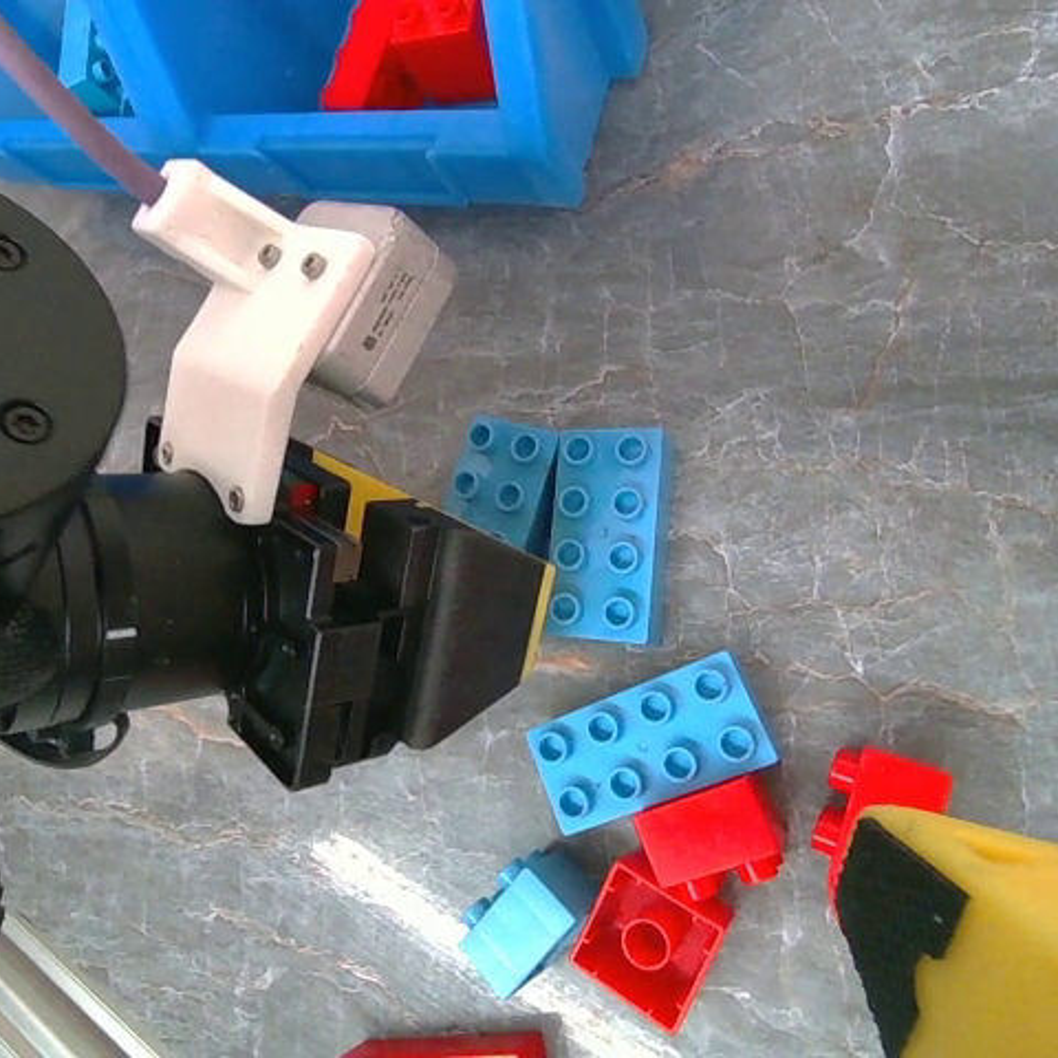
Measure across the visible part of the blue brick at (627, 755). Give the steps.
True size ≈ 6.4 cm
Endpoints: (545, 789), (755, 704)
Size in the image = sqrt((755 - 545)^2 + (789 - 704)^2) = 227 px
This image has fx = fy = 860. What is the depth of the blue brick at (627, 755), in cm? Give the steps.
Distance from the camera = focal length * true size / size in the image = 860 * 6.4 / 227 = 24.2 cm
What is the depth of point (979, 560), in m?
0.23
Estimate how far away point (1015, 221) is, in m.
0.24
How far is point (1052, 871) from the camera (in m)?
0.07
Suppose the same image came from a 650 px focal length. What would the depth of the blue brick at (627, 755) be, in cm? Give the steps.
Distance from the camera = focal length * true size / size in the image = 650 * 6.4 / 227 = 18.3 cm
